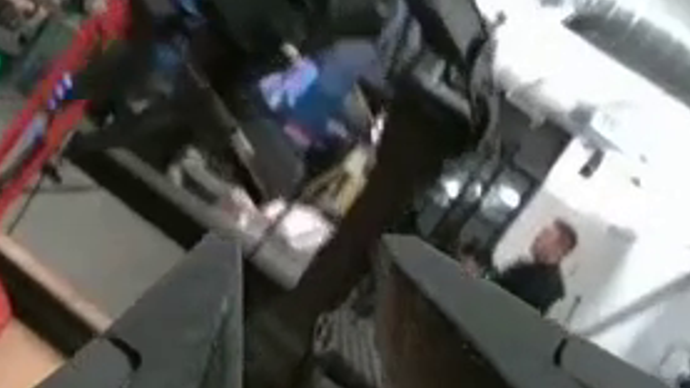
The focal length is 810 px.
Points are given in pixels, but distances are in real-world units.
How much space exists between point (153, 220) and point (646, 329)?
4.115 metres

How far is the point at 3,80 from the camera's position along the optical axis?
14.648 ft

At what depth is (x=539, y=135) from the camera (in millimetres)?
4581

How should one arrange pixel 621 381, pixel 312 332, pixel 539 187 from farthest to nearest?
pixel 539 187 > pixel 312 332 > pixel 621 381

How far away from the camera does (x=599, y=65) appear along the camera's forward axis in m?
4.539

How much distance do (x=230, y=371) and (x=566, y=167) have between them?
183.66 inches

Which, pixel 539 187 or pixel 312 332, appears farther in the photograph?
pixel 539 187

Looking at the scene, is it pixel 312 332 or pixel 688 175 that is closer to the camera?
pixel 312 332

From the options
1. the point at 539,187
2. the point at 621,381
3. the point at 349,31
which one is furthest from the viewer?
the point at 539,187

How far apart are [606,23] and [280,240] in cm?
382.6

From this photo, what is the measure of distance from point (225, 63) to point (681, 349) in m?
4.782

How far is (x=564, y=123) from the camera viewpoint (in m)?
4.569

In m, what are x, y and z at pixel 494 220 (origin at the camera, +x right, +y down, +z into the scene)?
(0.792, 0.130, 4.591)

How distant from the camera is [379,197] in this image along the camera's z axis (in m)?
0.738

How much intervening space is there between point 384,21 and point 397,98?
0.220m

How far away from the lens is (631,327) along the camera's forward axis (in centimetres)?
471.6

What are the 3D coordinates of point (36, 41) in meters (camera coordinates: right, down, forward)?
(-1.821, -0.900, 4.508)

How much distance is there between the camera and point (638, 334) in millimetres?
4723

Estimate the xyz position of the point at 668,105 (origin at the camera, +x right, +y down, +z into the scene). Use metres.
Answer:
(1.708, -0.487, 4.567)

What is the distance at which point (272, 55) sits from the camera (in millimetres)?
430

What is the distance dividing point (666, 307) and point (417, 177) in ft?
14.266

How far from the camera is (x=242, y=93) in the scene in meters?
0.436
